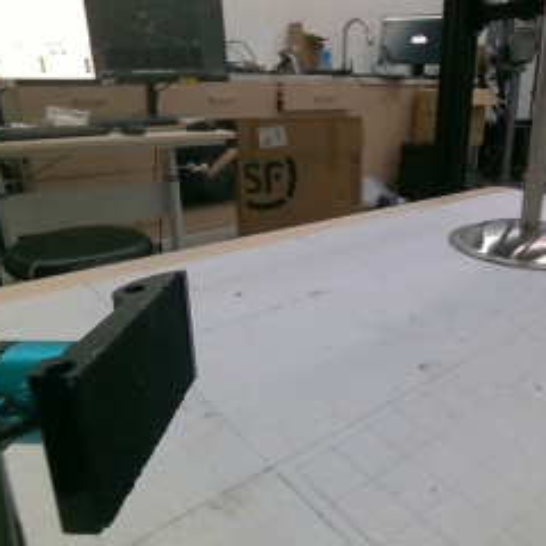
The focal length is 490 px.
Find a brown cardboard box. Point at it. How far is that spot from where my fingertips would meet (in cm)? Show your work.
Where the fingertips would meet: pixel (386, 300), depth ≈ 11.2 cm
Brown cardboard box: pixel (299, 153), depth ≈ 194.4 cm
Ahead = object depth - fingertip depth = 194.4 - 11.2 = 183.2 cm
Right of the fingertips ≈ -16.8 cm
Down from the fingertips ≈ -46.9 cm
Distance = sqrt(ahead^2 + right^2 + down^2) = sqrt(183.2^2 + (-16.8)^2 + (-46.9)^2) = 189.9 cm
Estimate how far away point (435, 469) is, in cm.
19.4
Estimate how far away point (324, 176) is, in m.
2.002
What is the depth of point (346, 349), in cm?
28.5
